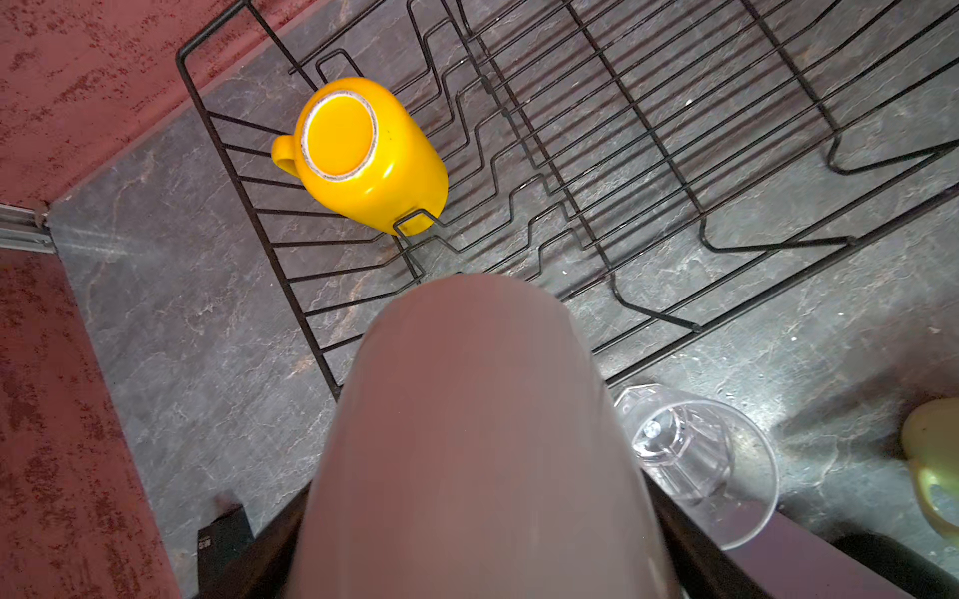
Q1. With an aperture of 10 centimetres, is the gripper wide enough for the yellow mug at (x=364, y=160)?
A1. Yes.

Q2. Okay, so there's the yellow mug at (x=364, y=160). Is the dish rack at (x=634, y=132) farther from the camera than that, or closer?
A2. Farther.

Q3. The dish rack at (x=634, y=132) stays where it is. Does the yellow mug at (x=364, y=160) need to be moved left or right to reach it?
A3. Right.

